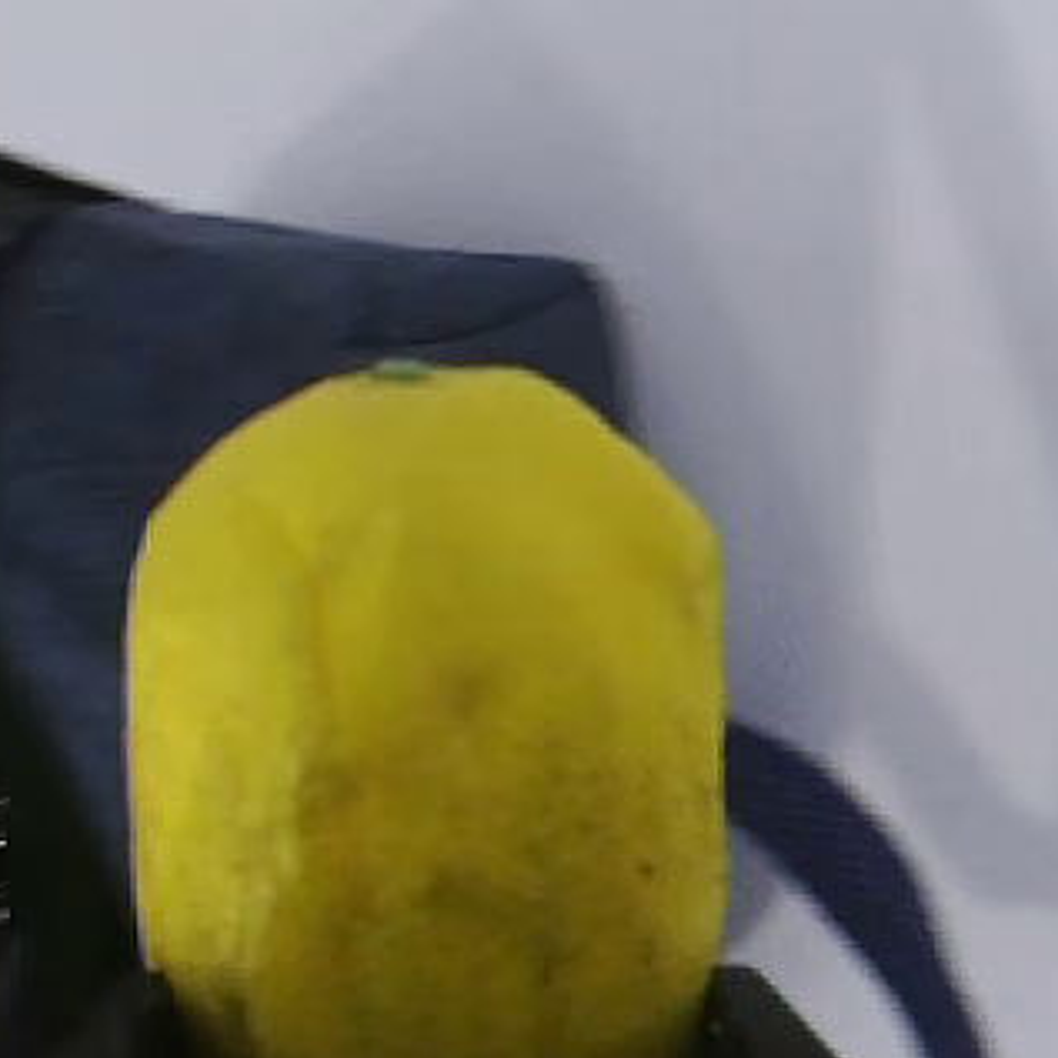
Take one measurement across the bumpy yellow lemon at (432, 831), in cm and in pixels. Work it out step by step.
Real size: about 4.1 cm
Endpoints: (134, 836), (721, 828)
Size in the image = sqrt((721 - 134)^2 + (836 - 828)^2) = 587 px
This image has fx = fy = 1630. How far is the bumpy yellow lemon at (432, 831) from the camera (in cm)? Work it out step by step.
Distance = focal length * real size / size in the image = 1630 * 4.1 / 587 = 11.4 cm
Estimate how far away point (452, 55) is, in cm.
36.1
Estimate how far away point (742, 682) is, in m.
0.337
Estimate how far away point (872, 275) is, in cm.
31.8
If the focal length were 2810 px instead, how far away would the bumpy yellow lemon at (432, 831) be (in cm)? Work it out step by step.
Distance = focal length * real size / size in the image = 2810 * 4.1 / 587 = 19.6 cm
